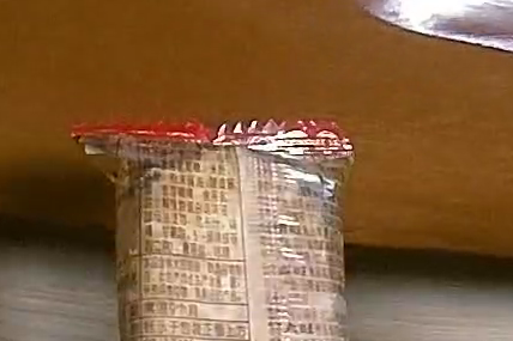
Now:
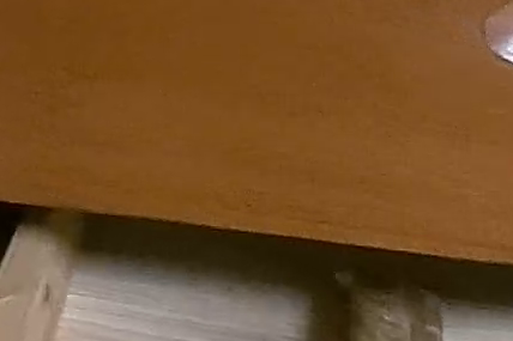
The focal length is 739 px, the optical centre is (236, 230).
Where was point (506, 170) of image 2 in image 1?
[389, 145]
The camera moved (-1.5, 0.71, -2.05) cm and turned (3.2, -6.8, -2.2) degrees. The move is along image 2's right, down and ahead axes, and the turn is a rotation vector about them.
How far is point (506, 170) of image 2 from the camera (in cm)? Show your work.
Same point in image 1: (389, 145)
Lens distortion: too large to triangulate
Depth ~ 18.5 cm
